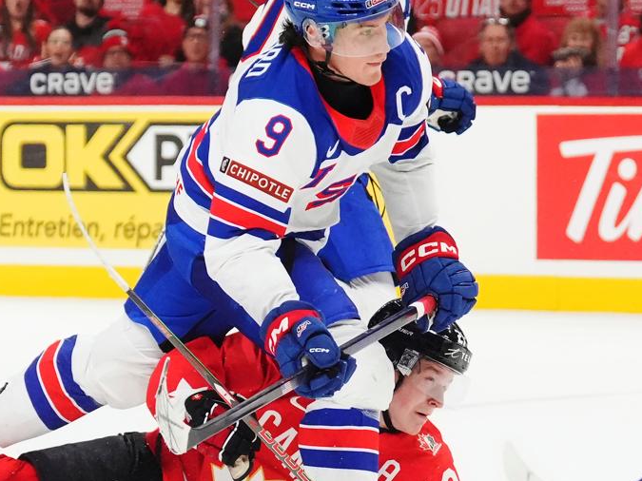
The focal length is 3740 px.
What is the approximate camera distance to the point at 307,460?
218 inches

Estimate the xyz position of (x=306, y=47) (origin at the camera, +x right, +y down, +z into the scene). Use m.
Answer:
(-0.02, -0.29, 5.68)

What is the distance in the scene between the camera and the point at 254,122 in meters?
5.57

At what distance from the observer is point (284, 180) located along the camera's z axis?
556 cm

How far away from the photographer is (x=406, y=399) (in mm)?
5903

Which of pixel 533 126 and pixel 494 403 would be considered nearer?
pixel 494 403

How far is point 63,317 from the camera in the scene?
1382cm

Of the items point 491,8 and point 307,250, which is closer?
point 307,250

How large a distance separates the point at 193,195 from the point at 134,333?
0.38 m

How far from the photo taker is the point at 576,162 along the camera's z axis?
46.8 ft

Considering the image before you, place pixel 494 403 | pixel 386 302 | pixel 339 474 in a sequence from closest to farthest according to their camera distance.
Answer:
pixel 339 474
pixel 386 302
pixel 494 403

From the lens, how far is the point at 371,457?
18.2ft

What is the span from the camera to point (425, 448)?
5.93m

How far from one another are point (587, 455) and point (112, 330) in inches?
99.5

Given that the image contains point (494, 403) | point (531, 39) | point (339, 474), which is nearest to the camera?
point (339, 474)

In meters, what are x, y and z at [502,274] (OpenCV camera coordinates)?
(0.71, 0.13, 14.55)

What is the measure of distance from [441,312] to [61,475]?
27.3 inches

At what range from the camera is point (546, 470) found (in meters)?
8.25

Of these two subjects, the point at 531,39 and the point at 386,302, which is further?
the point at 531,39

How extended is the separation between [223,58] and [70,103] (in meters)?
0.96

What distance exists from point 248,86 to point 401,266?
713 mm

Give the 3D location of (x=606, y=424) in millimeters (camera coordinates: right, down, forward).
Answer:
(712, 459, 9319)

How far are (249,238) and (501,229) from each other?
902 cm
